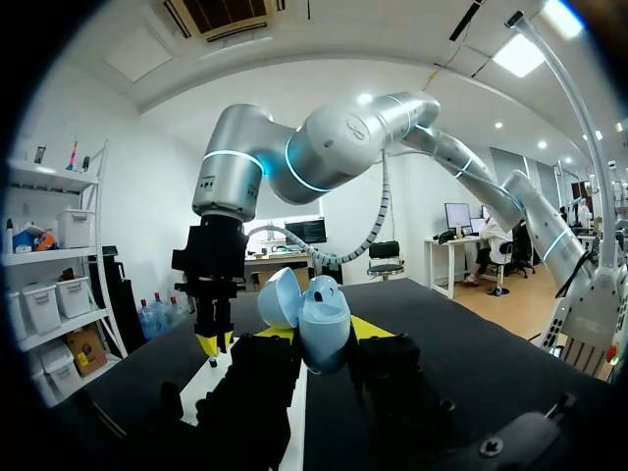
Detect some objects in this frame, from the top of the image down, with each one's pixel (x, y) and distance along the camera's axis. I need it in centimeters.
- computer monitor: [456, 214], 242.1 cm
- computer monitor: [478, 224], 224.8 cm
- white desk: [429, 243], 257.7 cm
- black office chair: [382, 249], 203.6 cm
- plastic water bottle: [158, 306], 144.6 cm
- plastic water bottle: [176, 313], 144.0 cm

